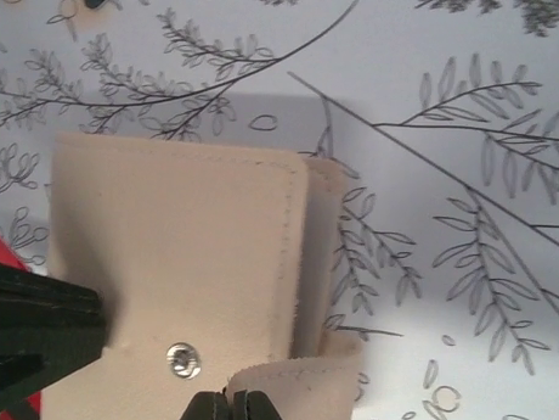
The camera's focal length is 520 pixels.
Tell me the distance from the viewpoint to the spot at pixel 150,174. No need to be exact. 5 inches
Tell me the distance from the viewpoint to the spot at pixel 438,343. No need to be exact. 5 inches
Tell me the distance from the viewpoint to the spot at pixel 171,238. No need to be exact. 5 inches
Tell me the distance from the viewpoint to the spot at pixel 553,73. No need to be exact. 4 inches
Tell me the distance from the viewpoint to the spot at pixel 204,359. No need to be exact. 5 inches
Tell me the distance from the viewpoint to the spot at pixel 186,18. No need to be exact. 5 inches
